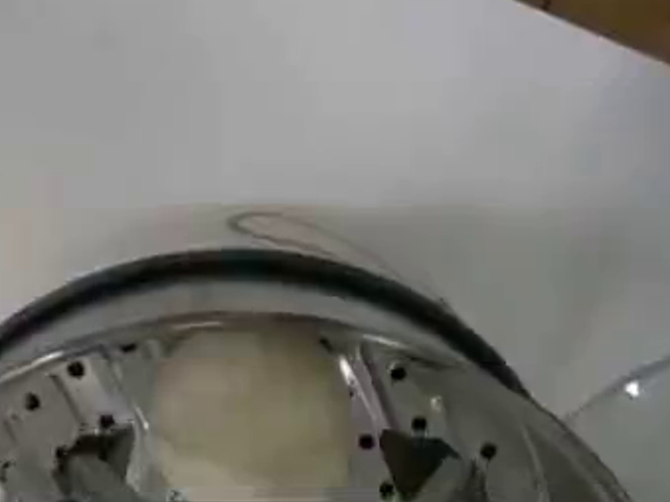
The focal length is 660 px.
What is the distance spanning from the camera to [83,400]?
24.2cm

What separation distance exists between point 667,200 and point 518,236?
101 millimetres

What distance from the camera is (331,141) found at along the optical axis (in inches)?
15.86

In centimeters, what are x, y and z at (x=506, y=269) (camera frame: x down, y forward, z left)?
(1.3, 44.9, -10.9)

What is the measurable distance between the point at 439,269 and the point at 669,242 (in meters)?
0.16

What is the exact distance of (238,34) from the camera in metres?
0.38

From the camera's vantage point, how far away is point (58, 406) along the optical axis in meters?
0.24

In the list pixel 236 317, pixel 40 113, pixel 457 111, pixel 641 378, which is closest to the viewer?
pixel 236 317

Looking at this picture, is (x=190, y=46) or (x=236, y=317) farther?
(x=190, y=46)

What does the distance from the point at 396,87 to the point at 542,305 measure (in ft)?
0.57

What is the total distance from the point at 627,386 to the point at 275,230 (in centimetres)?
27.2

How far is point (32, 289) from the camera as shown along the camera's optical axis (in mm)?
376

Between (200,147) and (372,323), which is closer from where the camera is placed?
(372,323)

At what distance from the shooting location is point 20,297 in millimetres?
375

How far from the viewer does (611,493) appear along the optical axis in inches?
8.60

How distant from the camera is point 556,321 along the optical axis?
1.524 feet

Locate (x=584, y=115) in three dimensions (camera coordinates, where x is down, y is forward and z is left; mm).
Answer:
(-82, 440, -151)

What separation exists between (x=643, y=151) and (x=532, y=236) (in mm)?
86

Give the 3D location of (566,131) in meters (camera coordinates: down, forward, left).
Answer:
(-0.073, 0.439, -0.140)

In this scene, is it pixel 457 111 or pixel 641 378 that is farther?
pixel 641 378

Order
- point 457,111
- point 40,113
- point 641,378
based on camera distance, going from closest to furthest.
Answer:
point 40,113, point 457,111, point 641,378

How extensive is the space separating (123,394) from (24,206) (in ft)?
0.58

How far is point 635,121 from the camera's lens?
1.476 ft
